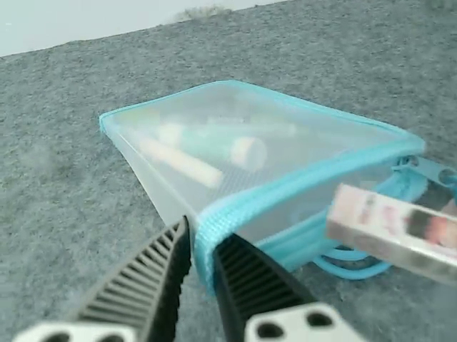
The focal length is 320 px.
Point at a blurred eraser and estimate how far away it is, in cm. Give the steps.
Position in the image: (393, 228)
Edge pixels: (388, 261), (405, 202)
Apparent span = √((405 − 388)² + (261 − 202)²) = 61 px
Actual span ≈ 2.0 cm
Distance from the camera = focal length × actual span ÷ apparent span = 320 × 2.0 ÷ 61 = 10.5 cm
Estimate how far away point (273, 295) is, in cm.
8.3
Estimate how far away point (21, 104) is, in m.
0.330
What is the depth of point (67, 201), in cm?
24.5
